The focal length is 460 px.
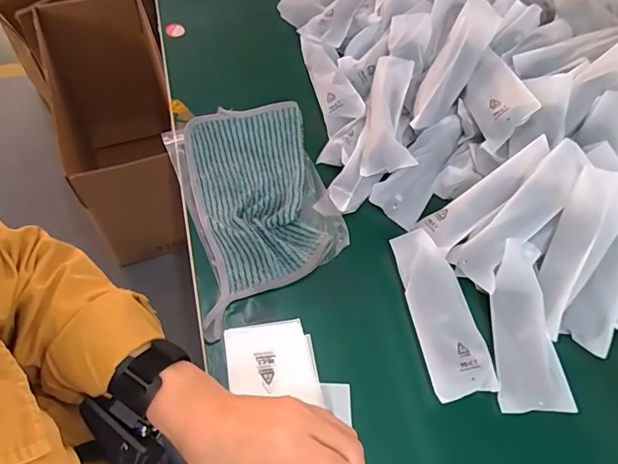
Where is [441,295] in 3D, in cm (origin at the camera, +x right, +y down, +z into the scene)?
(12.5, 6.1, 44.5)

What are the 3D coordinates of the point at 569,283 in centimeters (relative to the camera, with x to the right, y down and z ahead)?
(23.5, 4.7, 43.4)

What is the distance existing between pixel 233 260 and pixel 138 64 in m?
1.015

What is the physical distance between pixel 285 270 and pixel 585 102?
35.7cm

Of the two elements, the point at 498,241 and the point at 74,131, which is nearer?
the point at 498,241

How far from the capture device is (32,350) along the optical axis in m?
0.327

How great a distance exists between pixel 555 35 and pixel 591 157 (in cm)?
16.9

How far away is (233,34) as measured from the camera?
67.6 centimetres

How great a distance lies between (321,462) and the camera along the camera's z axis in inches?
11.52

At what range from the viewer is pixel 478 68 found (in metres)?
0.528

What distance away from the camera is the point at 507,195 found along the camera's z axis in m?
0.463

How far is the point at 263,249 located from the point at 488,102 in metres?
0.285

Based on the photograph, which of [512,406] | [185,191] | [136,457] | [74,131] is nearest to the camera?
[136,457]

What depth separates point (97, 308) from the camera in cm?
33.5

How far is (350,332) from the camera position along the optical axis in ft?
1.429

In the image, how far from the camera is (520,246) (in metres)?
0.448

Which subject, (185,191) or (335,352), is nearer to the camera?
(335,352)

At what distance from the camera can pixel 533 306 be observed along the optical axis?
0.431 metres

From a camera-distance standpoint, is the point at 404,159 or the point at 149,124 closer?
the point at 404,159

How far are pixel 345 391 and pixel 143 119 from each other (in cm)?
120.0

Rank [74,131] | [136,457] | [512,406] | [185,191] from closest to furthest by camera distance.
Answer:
[136,457], [512,406], [185,191], [74,131]

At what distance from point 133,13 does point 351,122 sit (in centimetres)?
88.9

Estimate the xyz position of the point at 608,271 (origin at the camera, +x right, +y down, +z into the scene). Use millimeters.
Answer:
(275, 36, 442)
